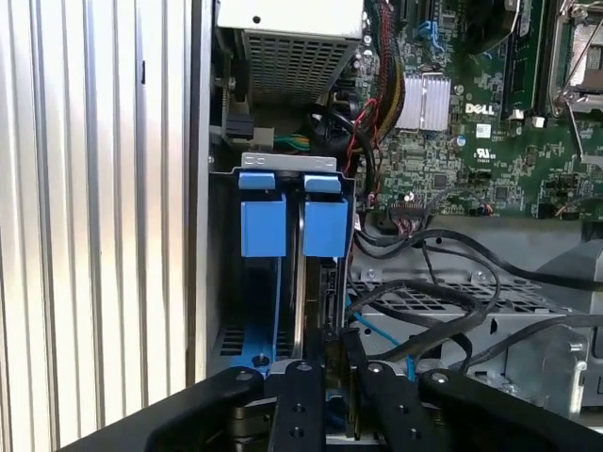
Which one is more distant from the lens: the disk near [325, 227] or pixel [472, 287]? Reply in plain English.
Out of the disk near [325, 227] and pixel [472, 287], the one further from the camera is pixel [472, 287].
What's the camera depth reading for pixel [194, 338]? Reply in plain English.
The distance from the camera to pixel [194, 338] is 17 cm.
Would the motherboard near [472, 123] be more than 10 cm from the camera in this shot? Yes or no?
yes
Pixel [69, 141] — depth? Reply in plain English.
The depth at pixel [69, 141] is 31 cm.
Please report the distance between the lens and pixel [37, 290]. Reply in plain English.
The depth of pixel [37, 290] is 32 cm.
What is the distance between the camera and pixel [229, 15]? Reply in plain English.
The camera's distance to pixel [229, 15] comes out to 15 cm.
